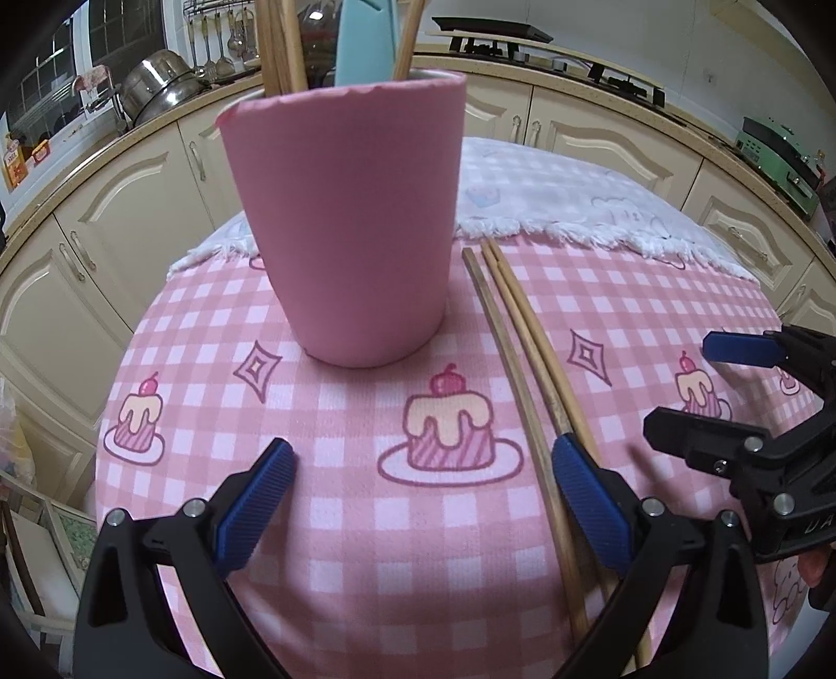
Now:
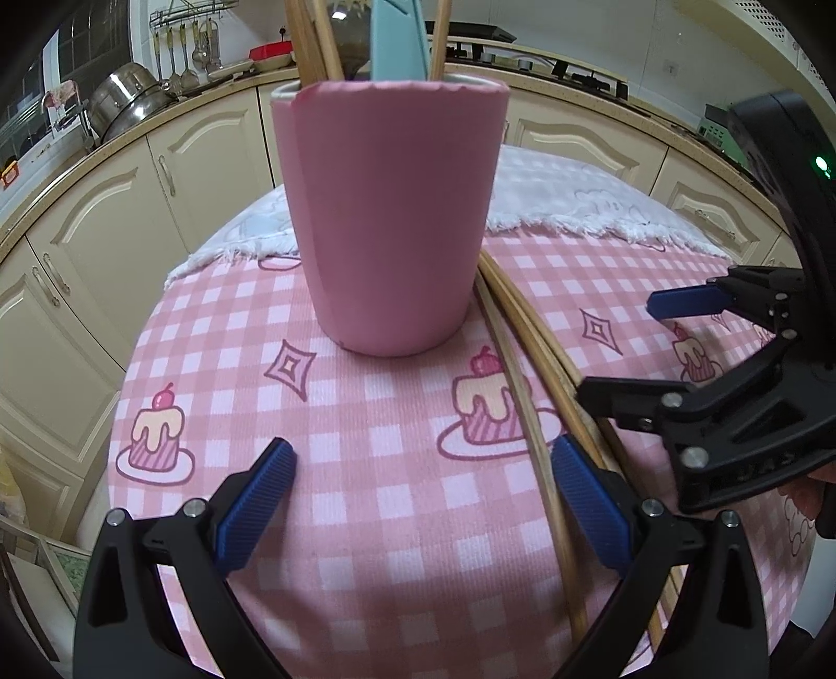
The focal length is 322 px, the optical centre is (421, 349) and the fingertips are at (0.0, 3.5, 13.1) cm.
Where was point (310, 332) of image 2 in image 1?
[281, 335]
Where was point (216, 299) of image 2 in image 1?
[206, 294]
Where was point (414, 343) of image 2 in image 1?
[371, 356]
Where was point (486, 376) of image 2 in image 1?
[445, 396]
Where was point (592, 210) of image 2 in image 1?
[607, 219]
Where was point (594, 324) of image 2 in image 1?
[584, 348]
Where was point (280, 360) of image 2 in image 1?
[249, 360]
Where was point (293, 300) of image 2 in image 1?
[272, 301]
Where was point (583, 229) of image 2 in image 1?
[592, 240]
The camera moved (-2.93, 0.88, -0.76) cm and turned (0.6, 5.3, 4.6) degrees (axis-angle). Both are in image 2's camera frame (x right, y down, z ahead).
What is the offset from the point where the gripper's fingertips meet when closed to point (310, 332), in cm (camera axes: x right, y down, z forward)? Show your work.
In image 1: (281, 335)
Lens distortion: too large to triangulate
Estimated depth ≈ 14.7 cm
Right of the camera ≈ -5.3 cm
Down from the camera ≈ -0.8 cm
From the fingertips = (right, down, depth) − fingertips = (-5.3, -0.8, 14.7) − (0.0, 3.5, 13.1) = (-5.3, -4.3, 1.6) cm
Between the fingers? no
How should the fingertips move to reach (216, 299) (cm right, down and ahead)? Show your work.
In image 1: (206, 294)
Lens distortion: too large to triangulate
Estimated depth ≈ 15.9 cm
Right of the camera ≈ -12.0 cm
Down from the camera ≈ -2.9 cm
From the fingertips = (right, down, depth) − fingertips = (-12.0, -2.9, 15.9) − (0.0, 3.5, 13.1) = (-12.0, -6.4, 2.8) cm
Between the fingers? no
